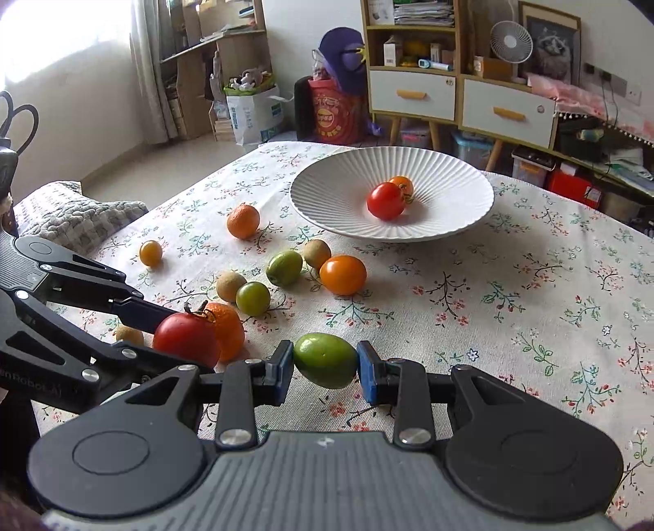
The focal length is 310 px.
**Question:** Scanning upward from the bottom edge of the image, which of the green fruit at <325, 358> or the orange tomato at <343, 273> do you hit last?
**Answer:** The orange tomato.

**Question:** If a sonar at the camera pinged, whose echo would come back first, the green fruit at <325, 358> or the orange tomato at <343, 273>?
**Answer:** The green fruit.

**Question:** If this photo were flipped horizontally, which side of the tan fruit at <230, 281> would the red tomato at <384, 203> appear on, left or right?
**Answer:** Left.

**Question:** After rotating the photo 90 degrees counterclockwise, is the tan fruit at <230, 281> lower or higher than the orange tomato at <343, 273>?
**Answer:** Lower.

